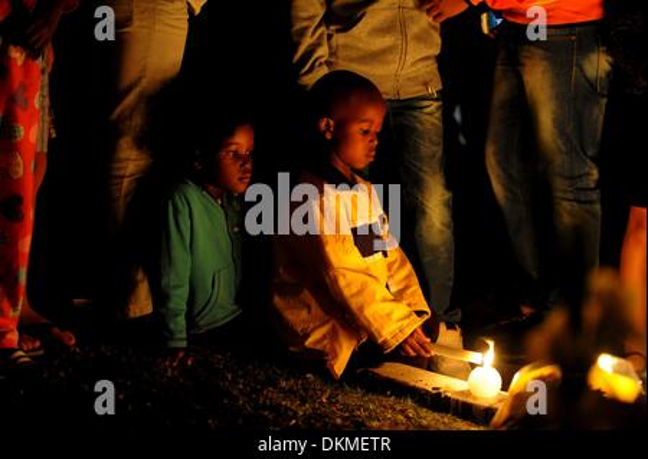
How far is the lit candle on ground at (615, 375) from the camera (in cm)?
301.8
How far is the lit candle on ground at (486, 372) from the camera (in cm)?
341.4
